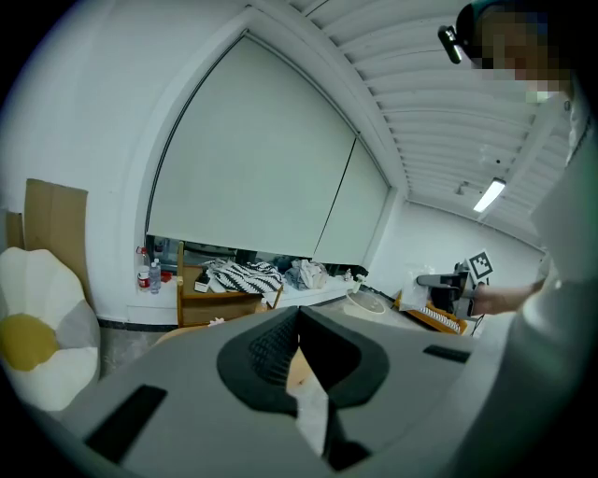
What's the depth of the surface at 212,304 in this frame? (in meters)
0.854 meters

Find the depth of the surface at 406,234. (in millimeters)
3260 millimeters

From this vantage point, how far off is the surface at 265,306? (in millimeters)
797 millimeters

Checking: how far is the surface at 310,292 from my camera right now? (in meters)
1.792 meters

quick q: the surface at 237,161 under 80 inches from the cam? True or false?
true

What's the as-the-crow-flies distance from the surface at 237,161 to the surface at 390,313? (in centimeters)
368.0 centimeters

